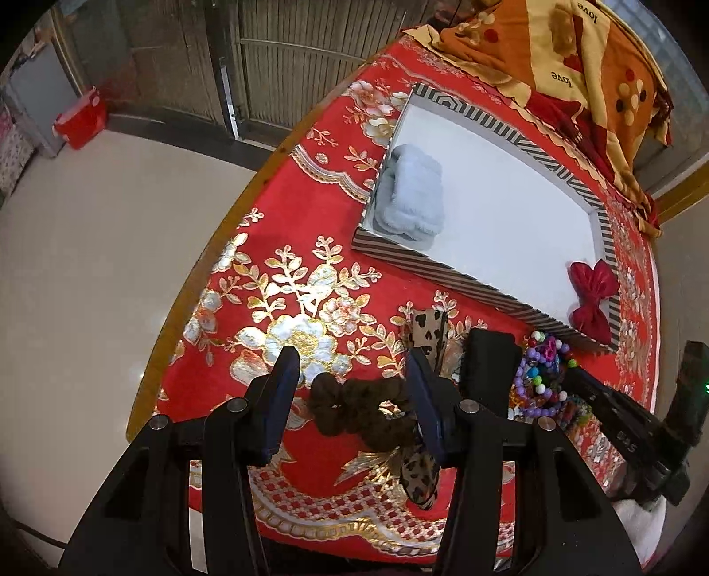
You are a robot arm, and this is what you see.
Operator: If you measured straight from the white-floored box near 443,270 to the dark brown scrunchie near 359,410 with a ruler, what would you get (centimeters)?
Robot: 11 cm.
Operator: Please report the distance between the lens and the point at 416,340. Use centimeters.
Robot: 18 cm.
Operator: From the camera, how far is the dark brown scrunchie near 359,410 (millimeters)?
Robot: 164 mm.
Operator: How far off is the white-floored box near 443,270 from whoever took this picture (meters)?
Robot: 0.19 m.
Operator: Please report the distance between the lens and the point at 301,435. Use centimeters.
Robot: 17 cm.
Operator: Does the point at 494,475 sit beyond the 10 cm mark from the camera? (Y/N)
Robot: N.
